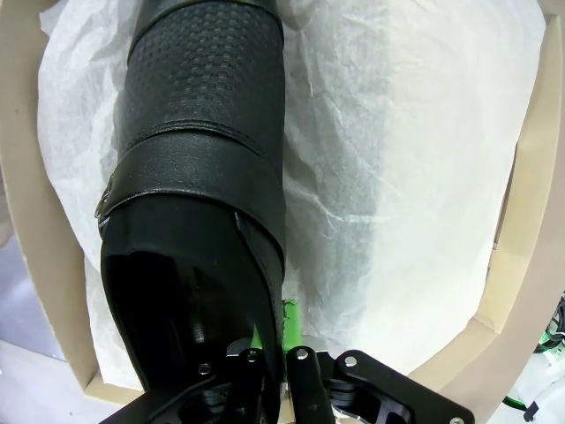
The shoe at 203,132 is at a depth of 97 mm.
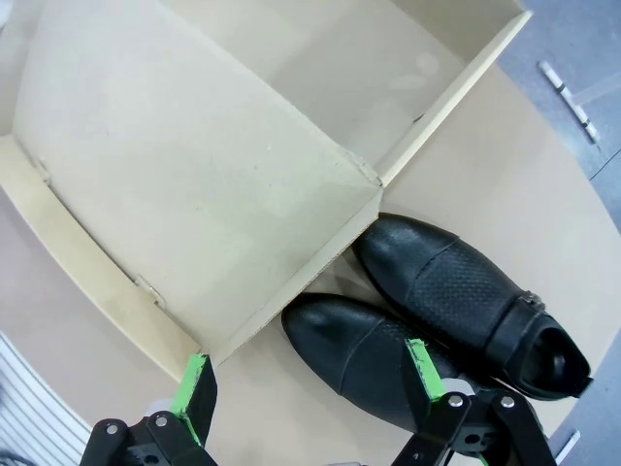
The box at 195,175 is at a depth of 219 mm.
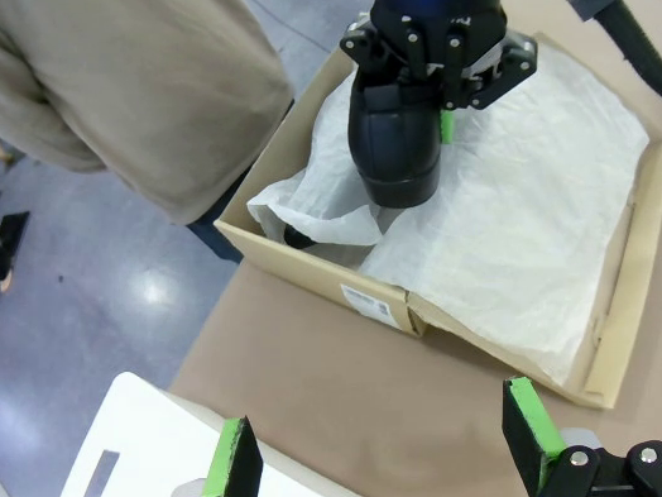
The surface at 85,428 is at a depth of 1607 mm.
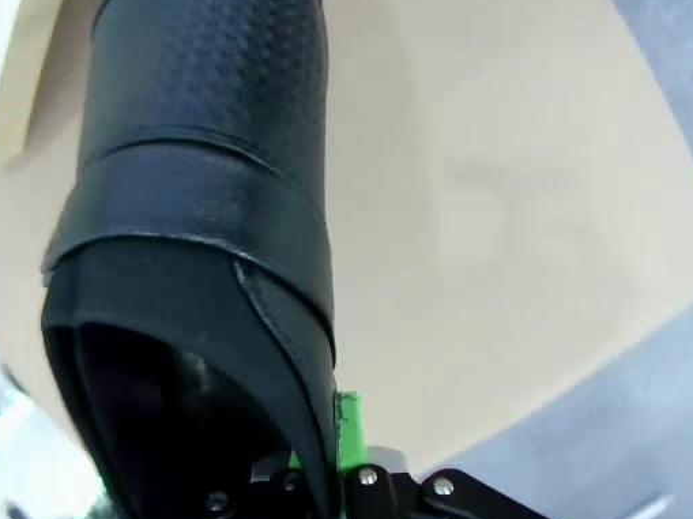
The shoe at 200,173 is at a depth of 92 mm.
